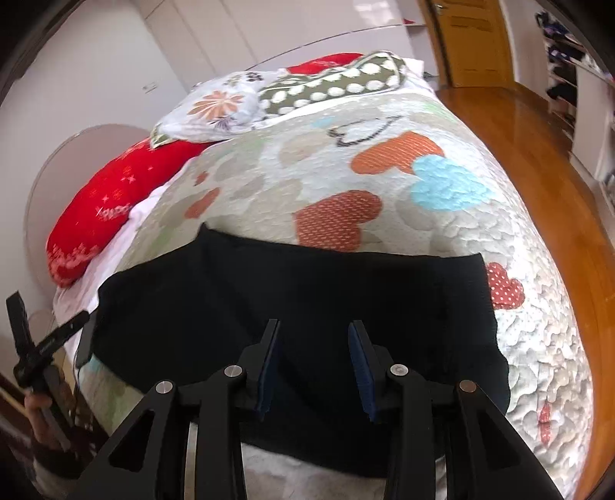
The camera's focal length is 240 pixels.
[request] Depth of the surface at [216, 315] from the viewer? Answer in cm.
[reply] 20.6 centimeters.
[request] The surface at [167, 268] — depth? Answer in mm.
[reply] 284 millimeters.
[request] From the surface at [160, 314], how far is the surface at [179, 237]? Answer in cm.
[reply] 17.9 centimeters.
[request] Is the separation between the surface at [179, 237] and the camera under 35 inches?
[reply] Yes.
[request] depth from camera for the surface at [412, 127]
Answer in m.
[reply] 0.284 meters.
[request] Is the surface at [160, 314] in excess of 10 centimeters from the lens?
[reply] Yes.
